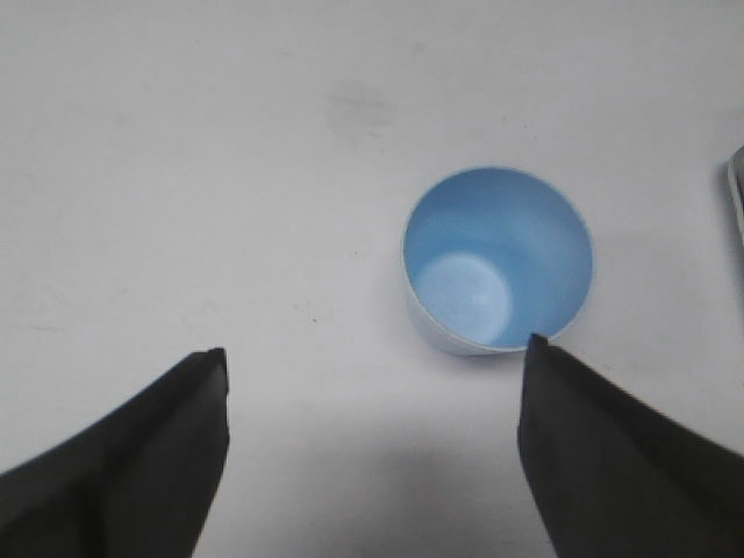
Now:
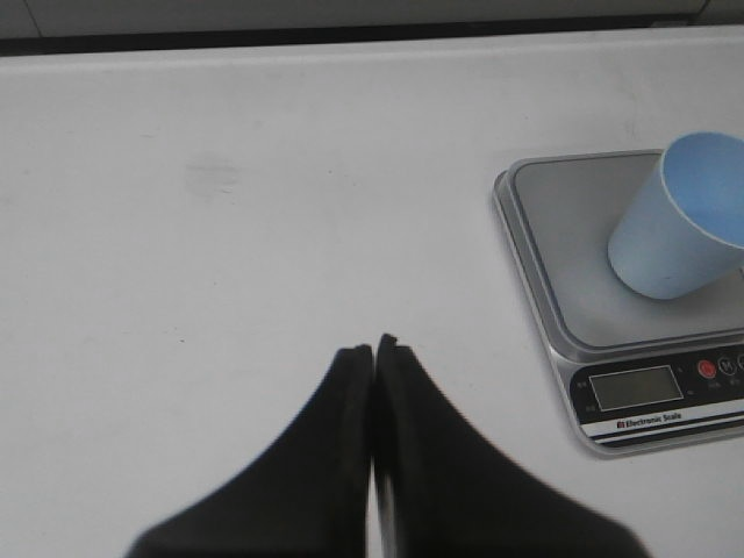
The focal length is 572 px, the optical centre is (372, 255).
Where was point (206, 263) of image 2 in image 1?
[346, 227]
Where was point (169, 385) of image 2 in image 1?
[297, 375]
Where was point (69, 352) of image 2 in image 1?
[189, 320]
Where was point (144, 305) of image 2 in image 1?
[274, 271]
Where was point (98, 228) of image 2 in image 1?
[225, 168]
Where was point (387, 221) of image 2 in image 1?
[573, 195]
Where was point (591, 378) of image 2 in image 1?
out of view
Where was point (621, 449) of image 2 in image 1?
out of view
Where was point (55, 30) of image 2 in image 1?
out of view
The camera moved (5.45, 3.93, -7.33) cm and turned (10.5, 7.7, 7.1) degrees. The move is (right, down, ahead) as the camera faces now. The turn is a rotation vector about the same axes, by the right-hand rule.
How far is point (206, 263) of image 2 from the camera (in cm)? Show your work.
Same point in image 1: (346, 227)
Lens distortion: small
Without the rotation = (346, 227) rotated by (-10.5, -7.7, -7.1) degrees = (271, 341)
Shift in y = 341 - 263 = 78 px
Pixels from centre = 341 - 255 = 86 px
Depth = (focal length · move down - pixels from centre · move ahead) / shift = (572 · 3.93 - 86 · (-7.33)) / 78 = (2247.96 - (-630.38)) / 78 = 2878.34 / 78 = 36.9 cm
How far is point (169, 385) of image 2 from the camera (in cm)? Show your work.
Same point in image 1: (297, 375)
Lens distortion: small
Without the rotation = (297, 375) rotated by (-10.5, -7.7, -7.1) degrees = (234, 509)
Shift in y = 509 - 385 = 124 px
Pixels from centre = 509 - 255 = 254 px
Depth = (focal length · move down - pixels from centre · move ahead) / shift = (572 · 3.93 - 254 · (-7.33)) / 124 = (2247.96 - (-1861.82)) / 124 = 4109.78 / 124 = 33.1 cm
